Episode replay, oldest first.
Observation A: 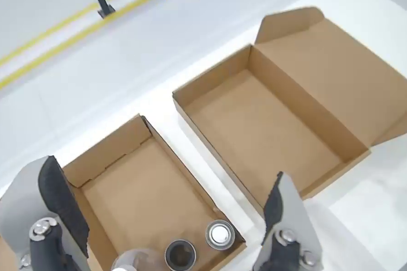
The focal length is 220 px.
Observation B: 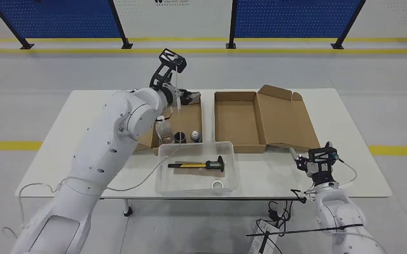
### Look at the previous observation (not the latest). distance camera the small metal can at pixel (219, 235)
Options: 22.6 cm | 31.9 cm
31.9 cm

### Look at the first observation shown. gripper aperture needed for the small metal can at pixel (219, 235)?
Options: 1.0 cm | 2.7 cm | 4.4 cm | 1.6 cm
4.4 cm

